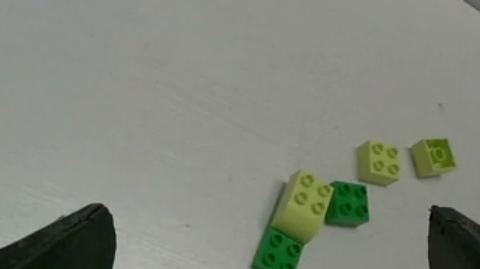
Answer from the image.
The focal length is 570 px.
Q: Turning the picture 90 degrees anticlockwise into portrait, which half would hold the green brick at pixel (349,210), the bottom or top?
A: Top.
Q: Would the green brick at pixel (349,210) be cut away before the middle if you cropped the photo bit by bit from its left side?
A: No.
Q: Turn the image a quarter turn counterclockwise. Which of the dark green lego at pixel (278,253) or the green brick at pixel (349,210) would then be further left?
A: The green brick.
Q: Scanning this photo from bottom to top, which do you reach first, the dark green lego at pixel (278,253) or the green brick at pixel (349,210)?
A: The dark green lego.
